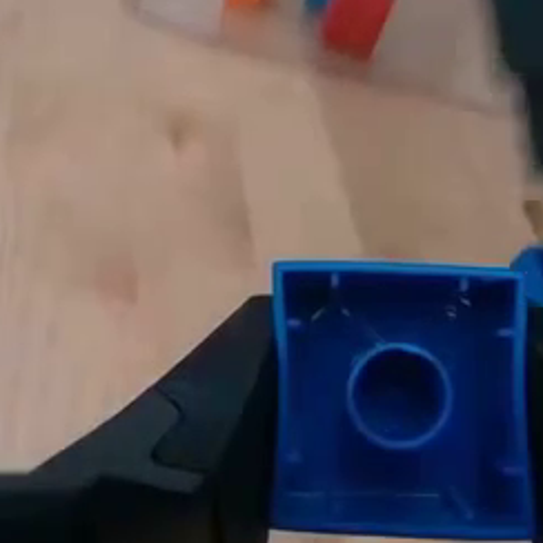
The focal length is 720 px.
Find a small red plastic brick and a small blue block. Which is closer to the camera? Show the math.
Small red plastic brick: pixel (361, 1), depth ≈ 37.6 cm
Small blue block: pixel (399, 334), depth ≈ 9.1 cm
Compare the depths: 9.1 < 37.6
Closer: small blue block
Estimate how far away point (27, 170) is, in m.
0.28
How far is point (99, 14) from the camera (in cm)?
35.4
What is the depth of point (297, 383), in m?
0.09
